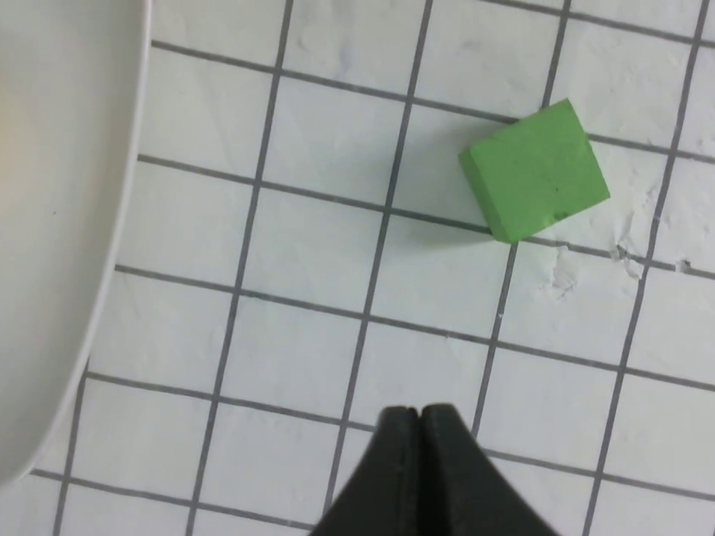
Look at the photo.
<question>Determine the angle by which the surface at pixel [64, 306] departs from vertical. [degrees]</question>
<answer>67</answer>
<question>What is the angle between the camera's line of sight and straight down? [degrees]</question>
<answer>3</answer>
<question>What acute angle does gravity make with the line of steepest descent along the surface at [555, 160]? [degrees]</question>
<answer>89</answer>
